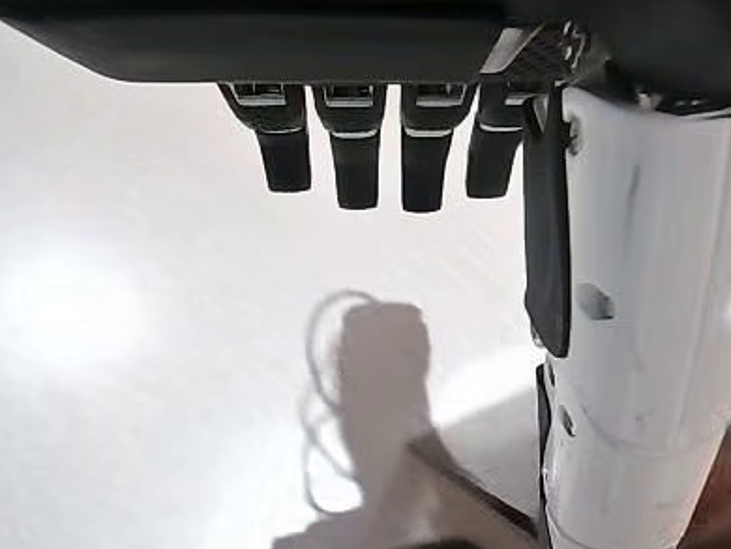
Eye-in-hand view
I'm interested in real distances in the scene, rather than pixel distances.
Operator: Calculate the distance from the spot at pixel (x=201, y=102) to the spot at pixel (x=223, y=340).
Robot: 27.9 cm.
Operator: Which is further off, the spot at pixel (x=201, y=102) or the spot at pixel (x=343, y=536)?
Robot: The spot at pixel (x=201, y=102).
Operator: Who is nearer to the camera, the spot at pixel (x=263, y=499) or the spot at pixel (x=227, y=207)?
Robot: The spot at pixel (x=263, y=499).
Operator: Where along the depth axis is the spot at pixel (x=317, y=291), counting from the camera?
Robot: 61.6 cm.
